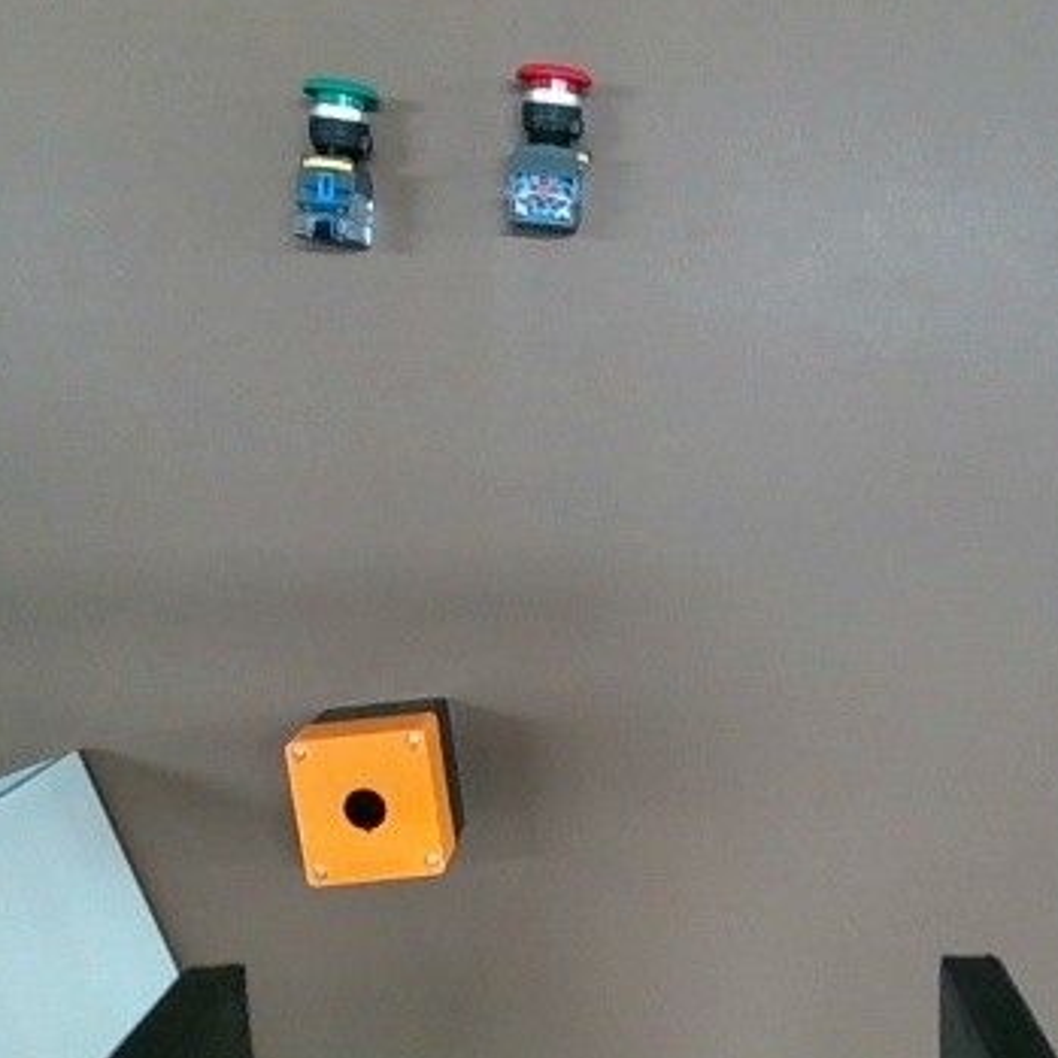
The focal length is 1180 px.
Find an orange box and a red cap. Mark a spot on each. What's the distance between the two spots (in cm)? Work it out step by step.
Orange box: at (374, 768), depth ≈ 59.1 cm
Red cap: at (541, 77), depth ≈ 57.9 cm
Difference in the image plane ≈ 35.5 cm
Depth difference = 59.1 - 57.9 = 1.2 cm
Distance = sqrt(difference in the image plane^2 + depth difference^2) = sqrt(35.5^2 + 1.2^2) = 35.5 cm
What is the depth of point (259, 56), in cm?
60.2
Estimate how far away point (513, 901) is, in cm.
66.9
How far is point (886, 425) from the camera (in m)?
0.628
